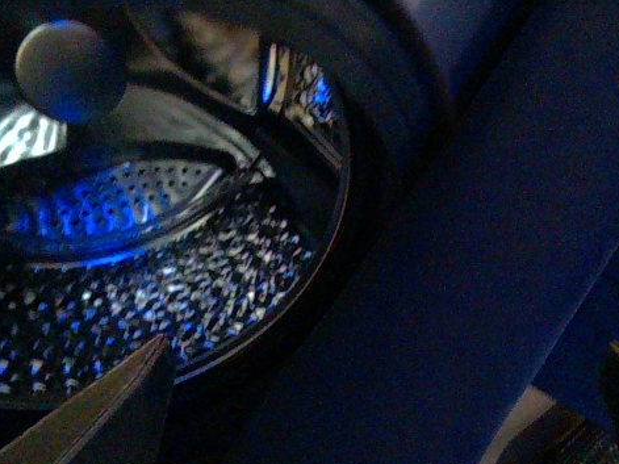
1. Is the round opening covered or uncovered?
It is uncovered, so the metal interior can be seen.
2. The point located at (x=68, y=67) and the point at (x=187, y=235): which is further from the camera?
the point at (x=187, y=235)
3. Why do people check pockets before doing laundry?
To avoid washing things like tissues, coins or keys.
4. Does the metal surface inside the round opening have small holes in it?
Yes, part of the metal surface is dotted with small holes.
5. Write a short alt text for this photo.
A dim, tilted close-up of what looks like the inside of a washing machine drum, with blue light reflecting off the metal.
